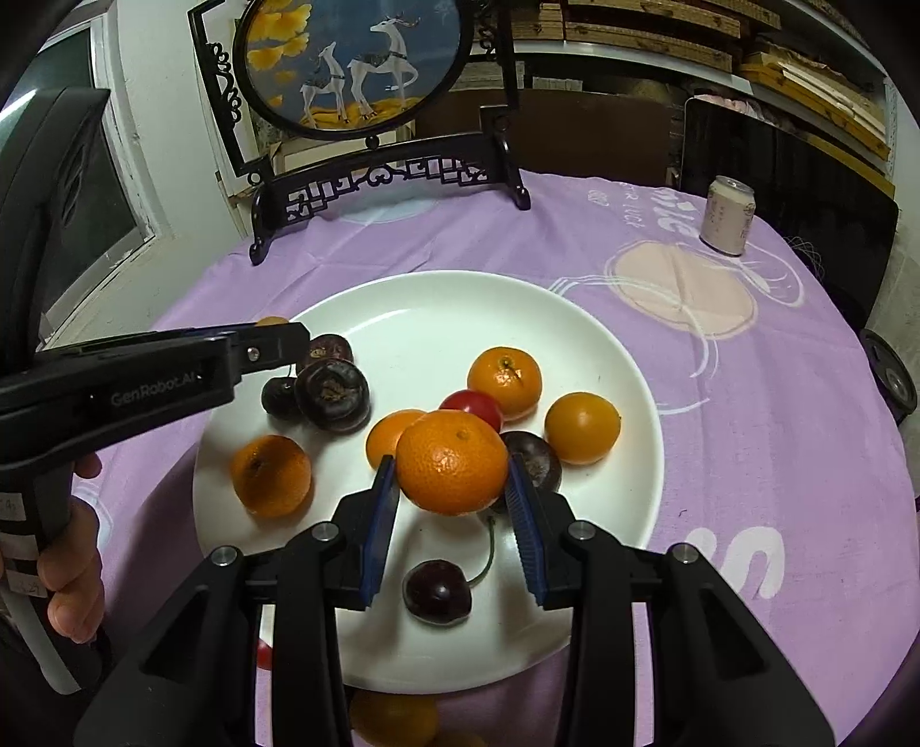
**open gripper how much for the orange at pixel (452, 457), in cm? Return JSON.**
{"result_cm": 3.5}

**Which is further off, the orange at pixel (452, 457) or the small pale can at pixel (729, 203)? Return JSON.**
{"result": "small pale can"}

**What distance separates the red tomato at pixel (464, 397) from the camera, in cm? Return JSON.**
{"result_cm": 15.9}

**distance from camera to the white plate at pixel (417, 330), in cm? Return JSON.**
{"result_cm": 24.9}

